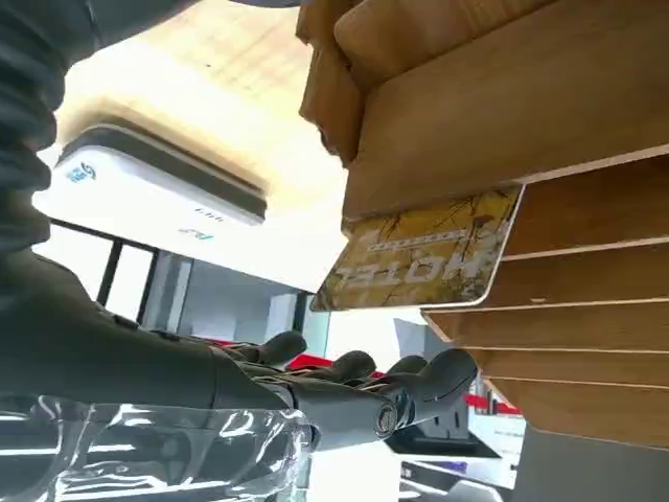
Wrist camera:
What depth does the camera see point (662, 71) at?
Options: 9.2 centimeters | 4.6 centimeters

9.2 centimeters

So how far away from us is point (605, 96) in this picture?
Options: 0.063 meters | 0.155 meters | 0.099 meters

0.099 meters

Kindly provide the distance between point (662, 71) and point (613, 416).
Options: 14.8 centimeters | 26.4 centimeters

14.8 centimeters

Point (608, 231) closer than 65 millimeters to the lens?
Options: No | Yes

No

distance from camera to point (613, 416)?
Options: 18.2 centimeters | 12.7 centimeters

18.2 centimeters

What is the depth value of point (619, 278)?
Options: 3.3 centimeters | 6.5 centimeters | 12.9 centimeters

12.9 centimeters

